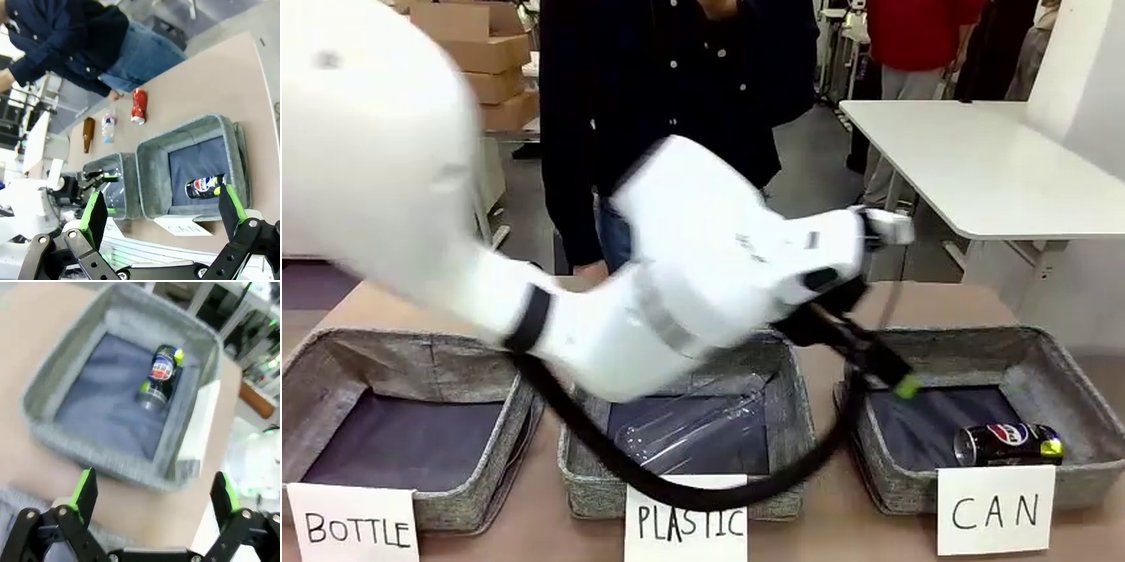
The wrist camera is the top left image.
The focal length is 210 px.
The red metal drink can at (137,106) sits 77 centimeters from the camera.
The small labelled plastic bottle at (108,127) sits 92 centimeters from the camera.
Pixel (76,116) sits 373 centimeters from the camera.
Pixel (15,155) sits 520 centimeters from the camera.
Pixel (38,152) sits 210 centimeters from the camera.
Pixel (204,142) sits 55 centimeters from the camera.
